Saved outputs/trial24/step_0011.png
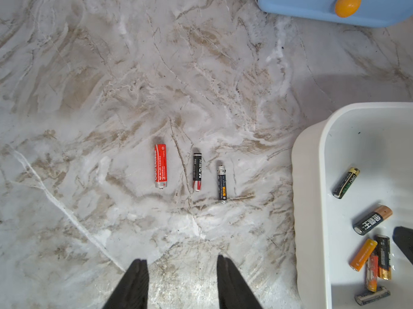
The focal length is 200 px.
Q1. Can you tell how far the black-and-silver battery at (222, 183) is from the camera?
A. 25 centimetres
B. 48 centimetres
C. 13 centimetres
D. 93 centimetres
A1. A

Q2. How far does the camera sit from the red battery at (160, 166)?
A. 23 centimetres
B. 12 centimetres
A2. A

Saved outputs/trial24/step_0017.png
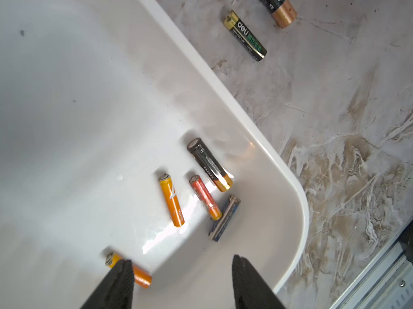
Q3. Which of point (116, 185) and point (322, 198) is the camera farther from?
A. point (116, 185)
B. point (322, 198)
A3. B

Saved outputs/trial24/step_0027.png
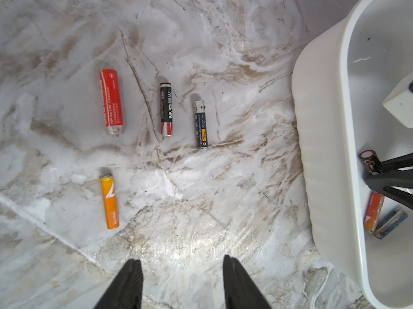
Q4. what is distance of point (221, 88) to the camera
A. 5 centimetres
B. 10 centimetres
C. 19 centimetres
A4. C

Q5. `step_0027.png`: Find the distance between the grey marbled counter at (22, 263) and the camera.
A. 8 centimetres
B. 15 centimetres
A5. B

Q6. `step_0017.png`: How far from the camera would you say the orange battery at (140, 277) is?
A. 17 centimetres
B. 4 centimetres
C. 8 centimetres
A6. A

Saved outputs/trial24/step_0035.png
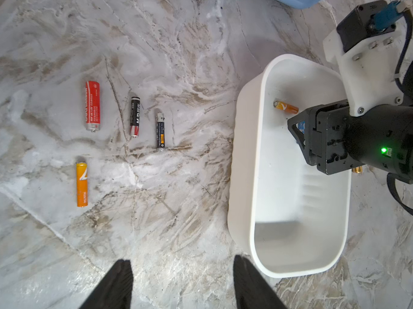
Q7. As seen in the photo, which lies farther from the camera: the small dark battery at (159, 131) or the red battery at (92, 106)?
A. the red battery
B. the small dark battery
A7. B

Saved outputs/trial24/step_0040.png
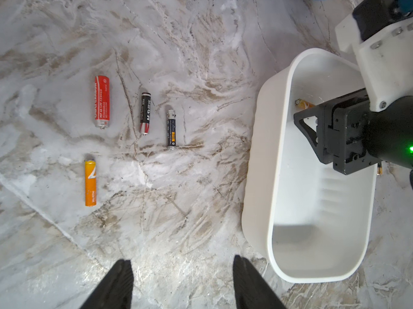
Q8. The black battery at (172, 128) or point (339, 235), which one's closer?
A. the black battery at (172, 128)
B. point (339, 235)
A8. A

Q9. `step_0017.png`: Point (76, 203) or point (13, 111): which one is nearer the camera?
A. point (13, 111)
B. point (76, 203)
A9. A

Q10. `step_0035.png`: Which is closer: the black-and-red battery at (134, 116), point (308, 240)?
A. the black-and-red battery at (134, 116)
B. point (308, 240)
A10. A

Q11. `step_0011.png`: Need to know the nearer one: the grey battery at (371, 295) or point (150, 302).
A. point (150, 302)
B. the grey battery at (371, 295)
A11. A

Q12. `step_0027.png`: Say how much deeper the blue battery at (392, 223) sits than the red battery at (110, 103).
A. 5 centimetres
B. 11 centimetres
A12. B

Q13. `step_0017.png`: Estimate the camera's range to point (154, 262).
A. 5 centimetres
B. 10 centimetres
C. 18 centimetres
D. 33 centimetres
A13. C

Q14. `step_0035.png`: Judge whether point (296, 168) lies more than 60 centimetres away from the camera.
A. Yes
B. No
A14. B

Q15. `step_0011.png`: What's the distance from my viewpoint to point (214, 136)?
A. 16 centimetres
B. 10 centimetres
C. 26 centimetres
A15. C

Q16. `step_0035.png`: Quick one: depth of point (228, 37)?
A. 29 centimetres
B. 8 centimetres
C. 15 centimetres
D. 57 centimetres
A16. A

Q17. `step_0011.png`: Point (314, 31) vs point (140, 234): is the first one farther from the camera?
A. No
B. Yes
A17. B

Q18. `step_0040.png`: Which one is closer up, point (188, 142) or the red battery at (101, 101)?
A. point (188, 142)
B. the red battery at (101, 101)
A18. B

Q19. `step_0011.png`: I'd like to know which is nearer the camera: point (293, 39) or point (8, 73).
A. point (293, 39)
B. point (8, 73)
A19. B

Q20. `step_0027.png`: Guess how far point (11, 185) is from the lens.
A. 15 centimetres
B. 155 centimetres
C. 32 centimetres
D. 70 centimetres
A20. A

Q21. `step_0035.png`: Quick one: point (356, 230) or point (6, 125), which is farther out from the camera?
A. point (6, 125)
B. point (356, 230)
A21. B

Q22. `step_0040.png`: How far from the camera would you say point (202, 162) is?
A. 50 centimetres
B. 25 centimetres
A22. B

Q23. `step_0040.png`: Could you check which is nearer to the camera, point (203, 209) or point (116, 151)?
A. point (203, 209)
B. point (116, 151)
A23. B

